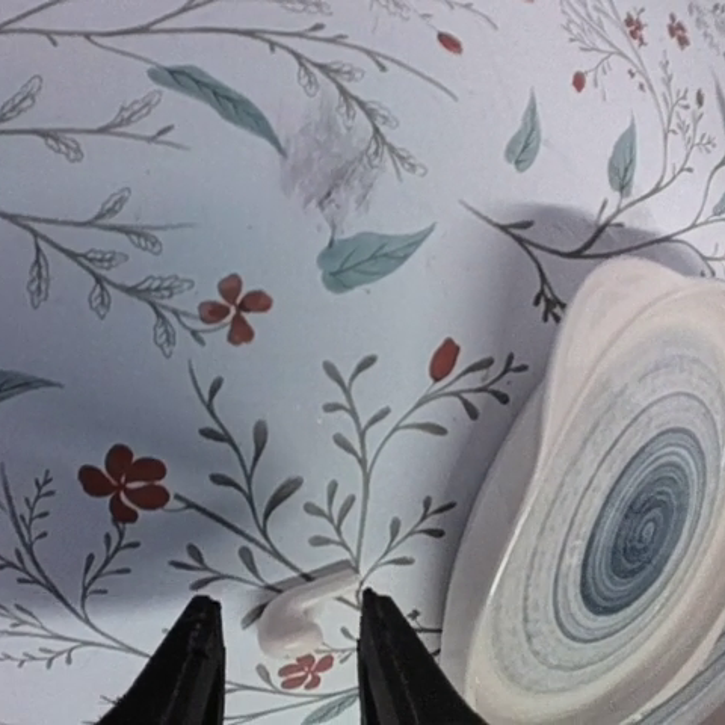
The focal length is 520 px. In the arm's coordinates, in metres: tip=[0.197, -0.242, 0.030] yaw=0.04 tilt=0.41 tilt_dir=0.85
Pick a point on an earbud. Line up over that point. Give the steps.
Earbud: pixel (289, 633)
Spot straight below the gripper: (259, 551)
Offset right in the image: about 0.008 m
Offset up in the image: about -0.027 m
Image right, in the arm's axes = (cos(yaw), sin(yaw)) = (cos(0.04), sin(0.04)) = (0.999, 0.040)
Image up, in the arm's axes = (-sin(yaw), cos(yaw)) = (-0.040, 0.999)
Move = offset right * image right + offset up * image up = 0.008 * (0.999, 0.040) + (-0.027) * (-0.040, 0.999) = (0.009, -0.027) m
Goal = tip + move = (0.197, -0.242) + (0.009, -0.027) = (0.206, -0.269) m
Length of the move = sqrt(0.009^2 + (-0.027)^2) = 0.028 m
Already lined up (within 0.02 m)? 0.028 >= 0.02, so no
